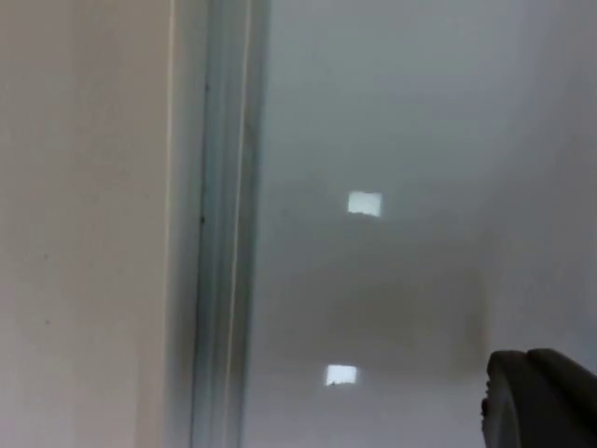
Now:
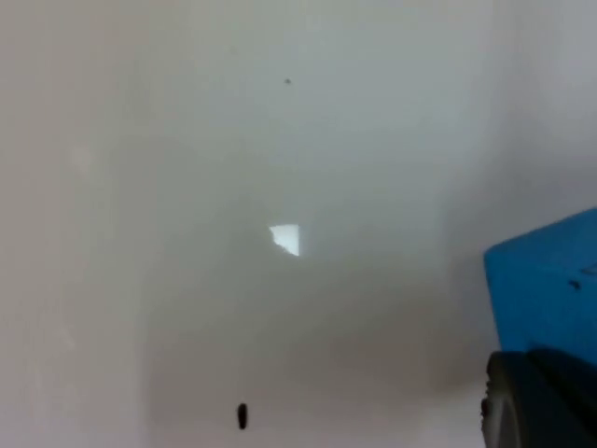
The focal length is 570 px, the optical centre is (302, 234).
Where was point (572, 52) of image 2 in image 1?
out of view
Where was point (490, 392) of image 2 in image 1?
on the gripper
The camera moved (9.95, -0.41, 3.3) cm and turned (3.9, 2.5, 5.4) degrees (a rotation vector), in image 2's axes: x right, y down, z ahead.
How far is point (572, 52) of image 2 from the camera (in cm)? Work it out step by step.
Same point in image 1: out of view, so can't triangulate
Depth: about 15.7 cm
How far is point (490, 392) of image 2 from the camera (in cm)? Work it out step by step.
Same point in image 1: it moves with the camera, so can't triangulate
Depth: about 12.0 cm
